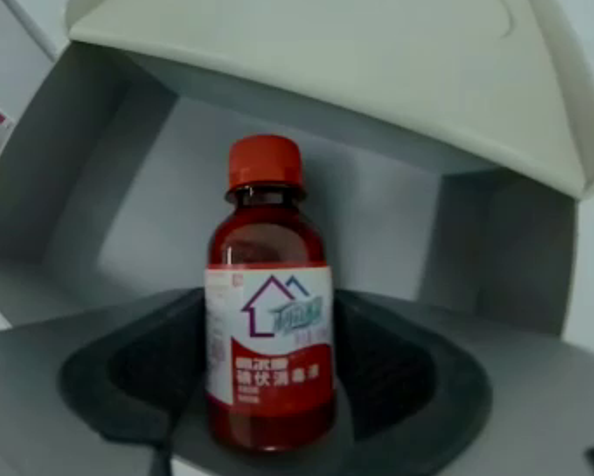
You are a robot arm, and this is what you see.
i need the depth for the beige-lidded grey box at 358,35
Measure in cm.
approx. 6.6 cm
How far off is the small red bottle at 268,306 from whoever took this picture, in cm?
approx. 8.0 cm
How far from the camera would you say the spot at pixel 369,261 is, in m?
approx. 0.120 m
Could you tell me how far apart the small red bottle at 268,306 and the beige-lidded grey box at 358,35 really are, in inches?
approx. 3.5 in
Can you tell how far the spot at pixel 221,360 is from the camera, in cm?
approx. 8.4 cm
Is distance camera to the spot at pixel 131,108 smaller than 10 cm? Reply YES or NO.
NO
